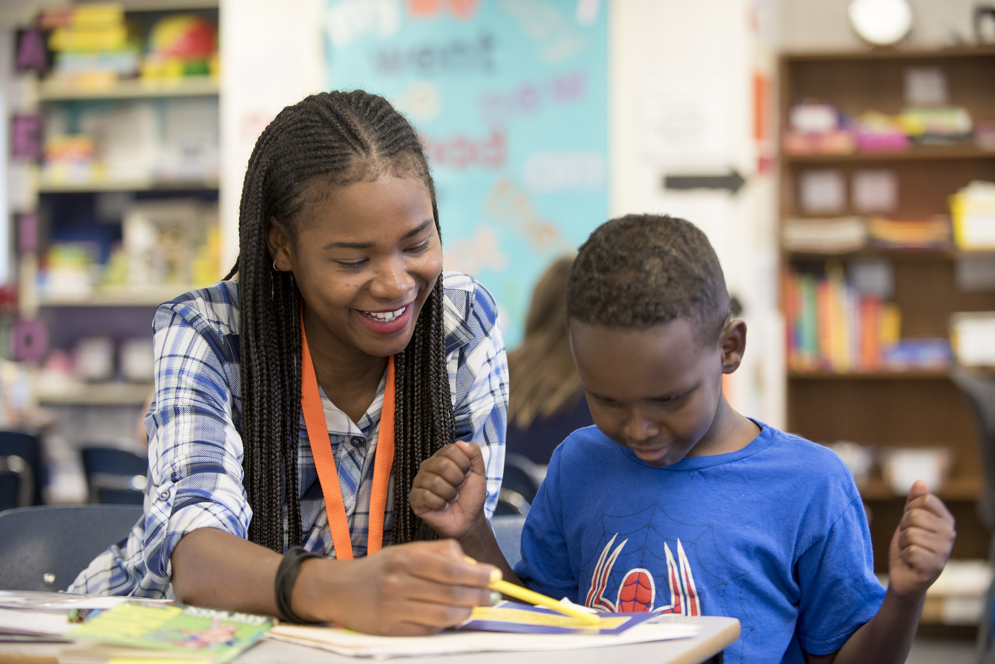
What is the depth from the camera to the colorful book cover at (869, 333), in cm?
426.6
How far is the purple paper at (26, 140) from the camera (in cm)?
449.6
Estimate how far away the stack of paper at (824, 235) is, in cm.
422.7
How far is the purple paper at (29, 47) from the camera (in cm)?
447.3
